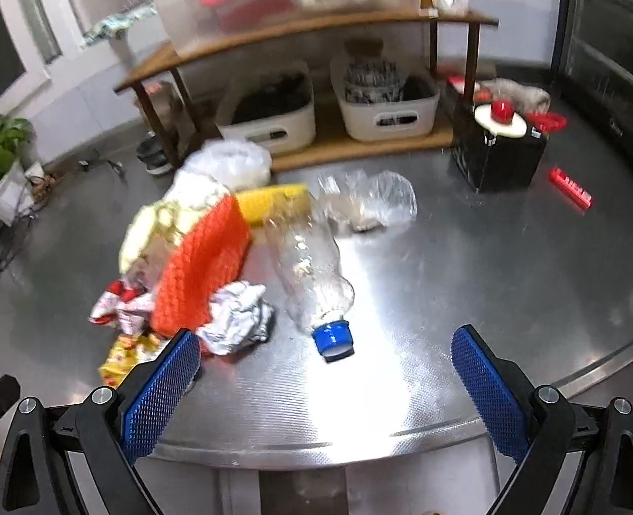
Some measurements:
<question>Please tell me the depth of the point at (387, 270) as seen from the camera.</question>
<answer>It's 0.303 m away.</answer>
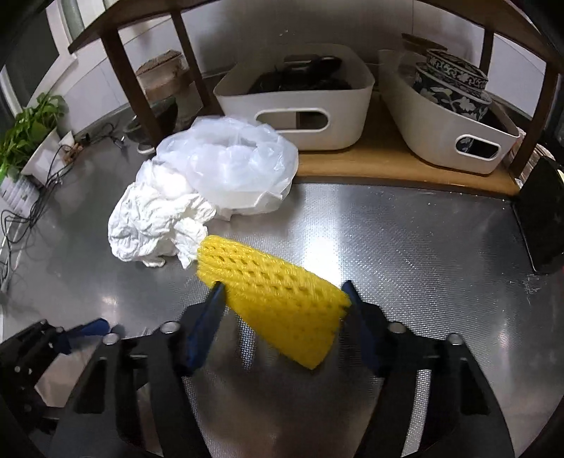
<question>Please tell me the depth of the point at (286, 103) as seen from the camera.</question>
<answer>It's 0.144 m away.</answer>
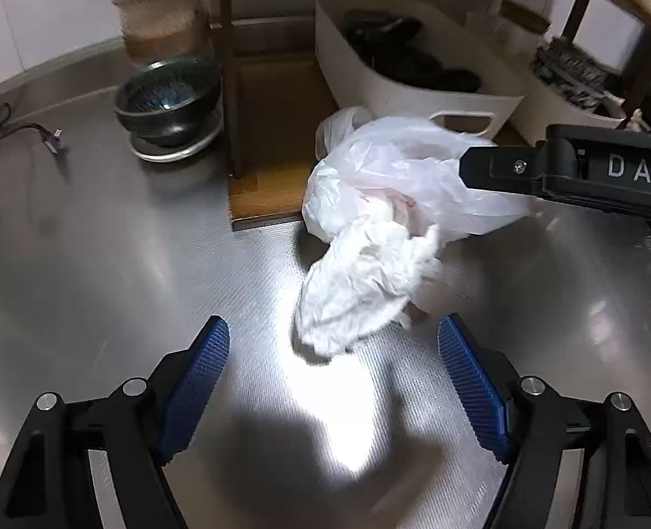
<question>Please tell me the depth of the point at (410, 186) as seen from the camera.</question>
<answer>It's 0.164 m away.</answer>
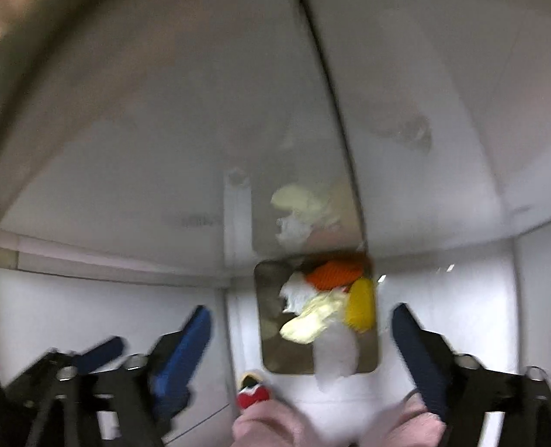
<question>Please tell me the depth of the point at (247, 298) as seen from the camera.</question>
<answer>It's 0.824 m away.</answer>
